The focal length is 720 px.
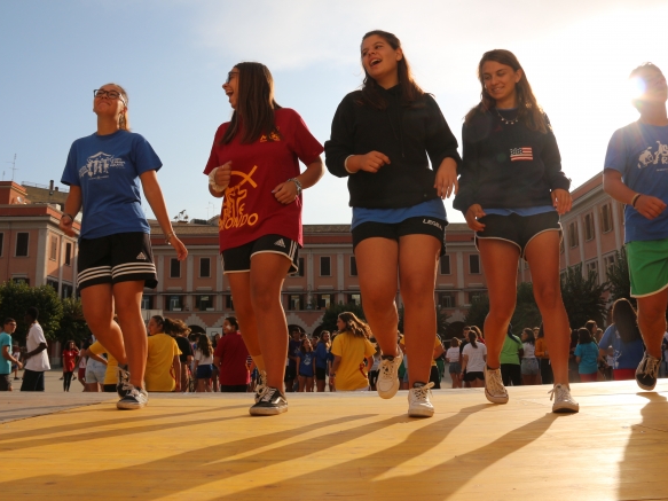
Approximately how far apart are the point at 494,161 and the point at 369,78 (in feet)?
2.92

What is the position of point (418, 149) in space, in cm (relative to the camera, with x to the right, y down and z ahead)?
(48, -57, 406)

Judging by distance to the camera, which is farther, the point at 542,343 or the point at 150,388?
the point at 542,343

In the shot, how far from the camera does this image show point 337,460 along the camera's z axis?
2.22 metres

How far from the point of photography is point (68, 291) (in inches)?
2436

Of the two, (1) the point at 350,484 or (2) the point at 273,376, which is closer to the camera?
(1) the point at 350,484

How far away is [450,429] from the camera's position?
296cm

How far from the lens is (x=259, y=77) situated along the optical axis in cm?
450

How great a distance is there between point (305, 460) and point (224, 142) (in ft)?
8.89

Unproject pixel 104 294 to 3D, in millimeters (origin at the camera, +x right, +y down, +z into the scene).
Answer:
(-1446, 275, 4565)

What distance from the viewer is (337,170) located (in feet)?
13.3

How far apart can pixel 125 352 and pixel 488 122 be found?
272 centimetres

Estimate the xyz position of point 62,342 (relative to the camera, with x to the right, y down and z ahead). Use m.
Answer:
(-20.92, 7.06, 55.72)

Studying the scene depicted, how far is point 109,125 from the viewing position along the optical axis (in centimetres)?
494

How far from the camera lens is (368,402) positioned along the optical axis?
14.8ft

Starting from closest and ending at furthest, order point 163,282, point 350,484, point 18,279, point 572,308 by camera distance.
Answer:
1. point 350,484
2. point 572,308
3. point 18,279
4. point 163,282

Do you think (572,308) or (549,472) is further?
(572,308)

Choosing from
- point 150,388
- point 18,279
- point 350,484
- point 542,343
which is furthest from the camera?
point 18,279

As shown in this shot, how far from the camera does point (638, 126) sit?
476cm

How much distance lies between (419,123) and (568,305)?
38.0 meters

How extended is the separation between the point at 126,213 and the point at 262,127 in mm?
1055

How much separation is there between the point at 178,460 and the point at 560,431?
149 centimetres

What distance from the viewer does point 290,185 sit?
4.16 m
